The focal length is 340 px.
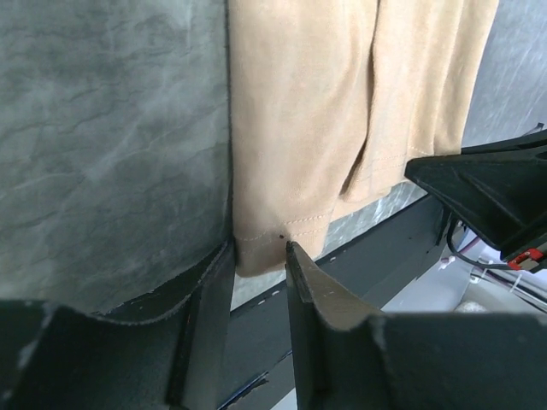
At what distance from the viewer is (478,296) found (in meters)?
0.76

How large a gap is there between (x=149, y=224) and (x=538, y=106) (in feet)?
1.99

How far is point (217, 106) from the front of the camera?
0.388ft

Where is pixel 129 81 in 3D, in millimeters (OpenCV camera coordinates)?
(-41, -36, 95)

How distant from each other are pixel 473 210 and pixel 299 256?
16.1 cm

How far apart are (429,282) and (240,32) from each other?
0.45 m

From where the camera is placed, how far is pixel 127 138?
10.1cm

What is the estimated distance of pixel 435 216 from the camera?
34.8 centimetres

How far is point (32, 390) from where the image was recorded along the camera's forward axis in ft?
0.10

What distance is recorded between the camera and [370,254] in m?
0.27

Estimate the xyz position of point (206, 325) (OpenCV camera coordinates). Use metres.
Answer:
(-0.017, 0.031, 0.086)

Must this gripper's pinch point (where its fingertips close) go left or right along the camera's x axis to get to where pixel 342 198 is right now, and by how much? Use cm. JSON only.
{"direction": "right", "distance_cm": 4.6}

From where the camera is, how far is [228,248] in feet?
0.42

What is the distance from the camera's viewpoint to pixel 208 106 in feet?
0.38

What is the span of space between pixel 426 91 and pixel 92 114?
178 mm

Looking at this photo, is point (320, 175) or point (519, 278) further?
point (519, 278)

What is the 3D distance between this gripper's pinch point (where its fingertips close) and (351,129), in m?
0.07

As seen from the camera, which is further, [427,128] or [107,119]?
[427,128]

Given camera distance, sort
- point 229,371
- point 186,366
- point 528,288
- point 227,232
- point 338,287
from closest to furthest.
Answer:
point 186,366, point 338,287, point 227,232, point 229,371, point 528,288

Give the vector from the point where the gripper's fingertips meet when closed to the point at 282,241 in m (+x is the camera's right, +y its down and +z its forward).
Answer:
(0.011, -0.001, 0.010)

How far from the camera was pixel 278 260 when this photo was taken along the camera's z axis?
16.3cm

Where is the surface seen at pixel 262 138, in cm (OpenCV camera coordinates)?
(-0.4, -2.6, 12.9)

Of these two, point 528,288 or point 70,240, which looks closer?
point 70,240

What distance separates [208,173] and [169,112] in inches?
1.14

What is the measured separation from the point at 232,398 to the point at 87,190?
16.1cm

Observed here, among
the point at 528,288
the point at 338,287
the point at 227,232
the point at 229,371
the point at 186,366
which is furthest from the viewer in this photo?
the point at 528,288

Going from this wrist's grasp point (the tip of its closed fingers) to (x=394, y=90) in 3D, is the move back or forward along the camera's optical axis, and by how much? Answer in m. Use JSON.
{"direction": "forward", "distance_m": 0.023}
